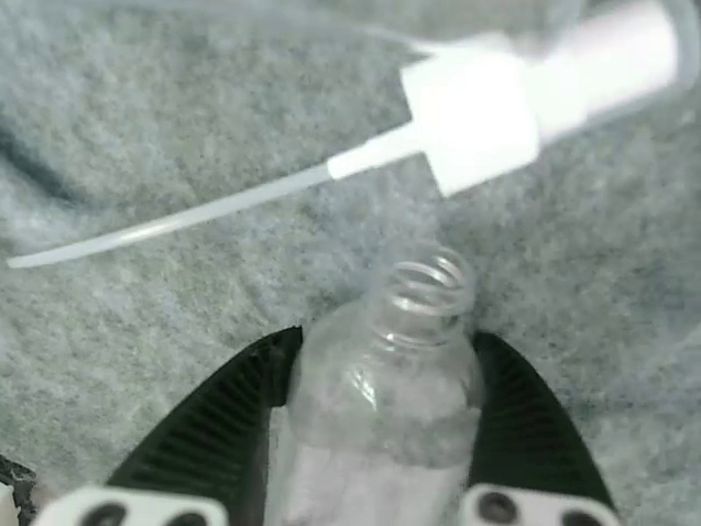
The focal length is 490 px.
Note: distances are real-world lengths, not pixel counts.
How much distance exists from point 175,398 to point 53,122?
7.9 centimetres

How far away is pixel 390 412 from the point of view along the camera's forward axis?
0.110 meters

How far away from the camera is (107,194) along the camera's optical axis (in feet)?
0.382

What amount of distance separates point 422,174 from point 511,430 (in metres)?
0.055

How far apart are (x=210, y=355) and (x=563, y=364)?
92 millimetres

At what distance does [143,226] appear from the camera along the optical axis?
0.119 metres

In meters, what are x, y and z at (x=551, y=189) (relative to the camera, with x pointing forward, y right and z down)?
(0.105, 0.043, -0.016)

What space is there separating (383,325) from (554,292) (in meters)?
0.041

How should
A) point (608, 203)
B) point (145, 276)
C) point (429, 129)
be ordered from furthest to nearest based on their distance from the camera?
1. point (145, 276)
2. point (608, 203)
3. point (429, 129)

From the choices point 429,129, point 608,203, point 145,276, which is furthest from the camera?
point 145,276

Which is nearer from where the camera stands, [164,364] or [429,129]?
[429,129]

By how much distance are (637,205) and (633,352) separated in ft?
0.128

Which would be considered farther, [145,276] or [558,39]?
[145,276]

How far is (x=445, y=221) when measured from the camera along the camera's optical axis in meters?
0.110

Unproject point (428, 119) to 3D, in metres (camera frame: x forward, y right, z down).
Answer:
(0.083, 0.013, -0.024)

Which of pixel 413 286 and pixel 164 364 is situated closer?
pixel 413 286

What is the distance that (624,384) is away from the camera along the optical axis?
0.125 m

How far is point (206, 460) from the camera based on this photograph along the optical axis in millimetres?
86

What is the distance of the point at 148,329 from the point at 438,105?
96mm

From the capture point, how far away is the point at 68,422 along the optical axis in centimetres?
15.5

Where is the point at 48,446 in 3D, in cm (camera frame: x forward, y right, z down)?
(16.2, -9.7, 5.9)

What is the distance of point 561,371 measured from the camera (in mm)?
125

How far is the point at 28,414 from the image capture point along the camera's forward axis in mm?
156
